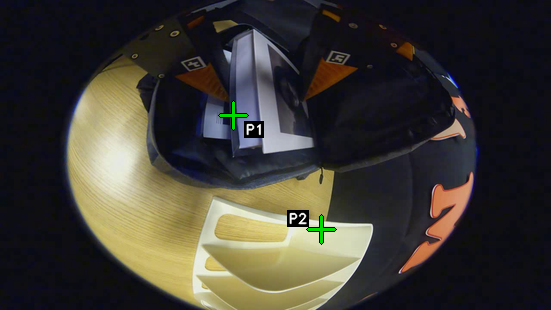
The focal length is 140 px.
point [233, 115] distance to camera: 0.087 m
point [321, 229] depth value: 0.228 m
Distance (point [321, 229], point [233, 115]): 0.278 m
